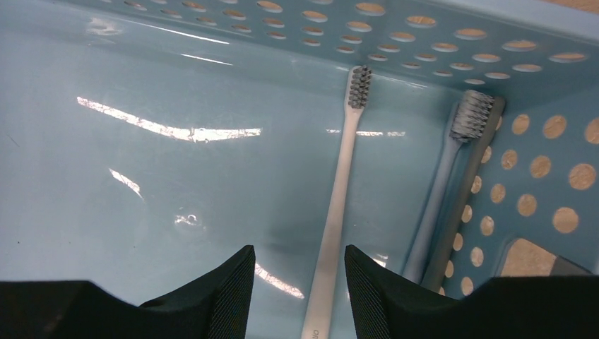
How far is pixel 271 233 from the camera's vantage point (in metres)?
0.169

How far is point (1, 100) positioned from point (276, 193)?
0.481 feet

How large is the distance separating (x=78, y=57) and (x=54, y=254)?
0.358 ft

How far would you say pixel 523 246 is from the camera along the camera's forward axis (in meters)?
0.113

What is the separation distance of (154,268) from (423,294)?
15.1cm

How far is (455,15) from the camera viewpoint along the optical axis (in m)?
0.083

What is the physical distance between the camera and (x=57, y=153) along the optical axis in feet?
0.522

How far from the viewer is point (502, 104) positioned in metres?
0.134

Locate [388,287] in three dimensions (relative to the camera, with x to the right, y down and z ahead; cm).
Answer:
(2.3, 3.2, 8.4)

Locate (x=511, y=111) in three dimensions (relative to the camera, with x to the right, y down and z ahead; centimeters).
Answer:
(8.9, -2.7, 13.1)

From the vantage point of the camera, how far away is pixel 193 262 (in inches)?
6.78

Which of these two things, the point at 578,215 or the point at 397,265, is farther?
the point at 397,265

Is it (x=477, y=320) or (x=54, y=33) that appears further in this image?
(x=54, y=33)

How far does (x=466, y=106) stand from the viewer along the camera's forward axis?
0.137 m

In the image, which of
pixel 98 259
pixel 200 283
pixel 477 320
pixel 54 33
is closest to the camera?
pixel 477 320

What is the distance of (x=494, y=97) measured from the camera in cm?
13.5

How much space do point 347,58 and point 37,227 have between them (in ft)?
0.618

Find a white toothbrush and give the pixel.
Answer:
(339, 185)
